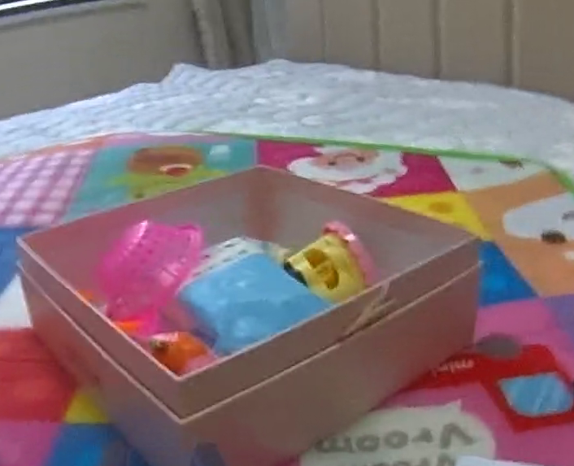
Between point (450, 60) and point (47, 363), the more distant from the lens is point (450, 60).
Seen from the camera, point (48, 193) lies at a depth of 61.1 cm.
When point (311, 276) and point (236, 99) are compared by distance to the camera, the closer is point (311, 276).
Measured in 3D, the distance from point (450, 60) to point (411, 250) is 107.5 cm.
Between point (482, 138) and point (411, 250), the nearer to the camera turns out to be point (411, 250).
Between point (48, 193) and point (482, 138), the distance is 55.8 cm.
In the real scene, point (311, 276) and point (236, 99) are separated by 81.8 cm, point to point.
